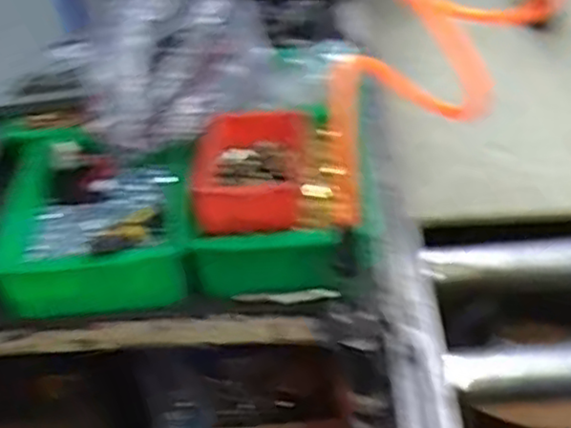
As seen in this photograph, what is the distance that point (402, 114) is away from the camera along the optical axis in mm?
940

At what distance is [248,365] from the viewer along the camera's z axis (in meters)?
1.053

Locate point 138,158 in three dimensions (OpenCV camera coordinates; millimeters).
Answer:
(-156, -59, 772)

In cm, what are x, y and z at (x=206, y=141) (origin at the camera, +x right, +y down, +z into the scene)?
(-8.1, -7.4, 74.2)

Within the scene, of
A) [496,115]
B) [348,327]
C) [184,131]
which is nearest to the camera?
[348,327]

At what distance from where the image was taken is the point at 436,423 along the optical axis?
1.916ft

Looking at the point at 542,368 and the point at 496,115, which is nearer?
the point at 542,368

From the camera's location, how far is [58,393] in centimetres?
109.0

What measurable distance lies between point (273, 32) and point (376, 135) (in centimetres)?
27.6

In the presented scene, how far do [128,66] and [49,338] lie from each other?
296 mm

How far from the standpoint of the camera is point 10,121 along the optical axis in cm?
86.3

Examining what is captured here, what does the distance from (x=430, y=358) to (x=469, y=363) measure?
0.135 ft

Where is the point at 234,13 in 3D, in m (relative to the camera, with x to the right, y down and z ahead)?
(-0.057, -0.222, 0.809)

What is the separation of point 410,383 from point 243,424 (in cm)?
47.1

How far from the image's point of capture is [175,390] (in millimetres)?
1064

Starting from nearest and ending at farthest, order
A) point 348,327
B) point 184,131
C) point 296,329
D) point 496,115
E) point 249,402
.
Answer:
1. point 348,327
2. point 296,329
3. point 184,131
4. point 496,115
5. point 249,402

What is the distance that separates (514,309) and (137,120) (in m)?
0.548

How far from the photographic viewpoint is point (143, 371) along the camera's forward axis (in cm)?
108.0

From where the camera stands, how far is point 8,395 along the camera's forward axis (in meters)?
1.076

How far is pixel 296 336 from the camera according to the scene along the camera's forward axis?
68.1 centimetres

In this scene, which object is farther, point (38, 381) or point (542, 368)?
point (38, 381)

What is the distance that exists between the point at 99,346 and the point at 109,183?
0.586 feet

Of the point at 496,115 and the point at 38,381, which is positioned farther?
the point at 38,381
